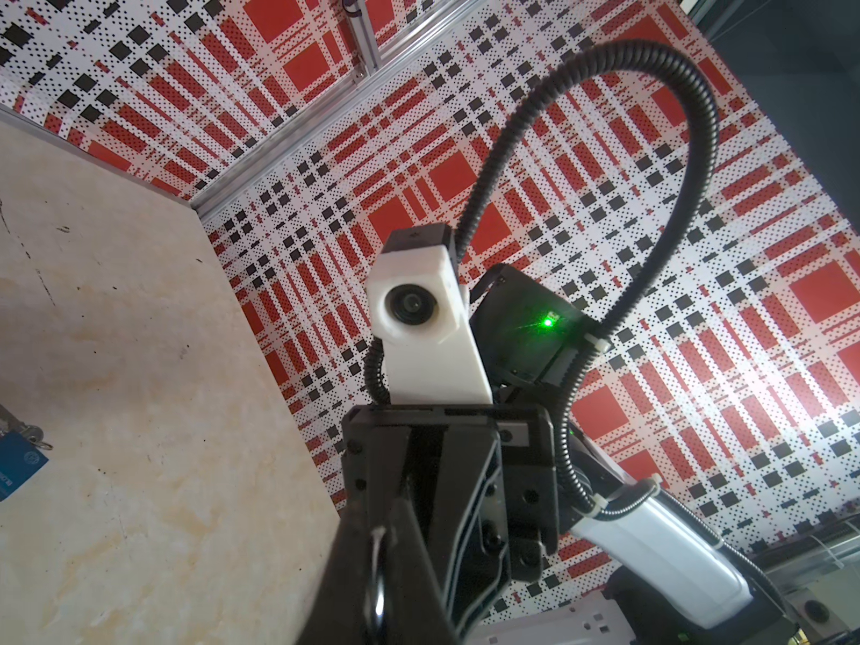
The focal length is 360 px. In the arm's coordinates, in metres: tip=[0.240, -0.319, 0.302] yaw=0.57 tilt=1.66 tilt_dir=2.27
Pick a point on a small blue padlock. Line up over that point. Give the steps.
Small blue padlock: pixel (9, 462)
Where the gripper would land: below the image
Offset right in the image ≈ -0.070 m
Offset up in the image ≈ 0.153 m
Image right, in the arm's axes = (cos(yaw), sin(yaw)) = (cos(0.57), sin(0.57)) = (0.842, 0.540)
Image up, in the arm's axes = (-sin(yaw), cos(yaw)) = (-0.540, 0.842)
Move = offset right × image right + offset up × image up = -0.070 × (0.842, 0.540) + 0.153 × (-0.540, 0.842) = (-0.142, 0.091) m
New position = tip + move = (0.240, -0.319) + (-0.142, 0.091) = (0.098, -0.228) m
Length of the move = √((-0.142)² + 0.091²) = 0.169 m
Lined up before the move (within 0.02 m)? 0.169 ≥ 0.02, so no
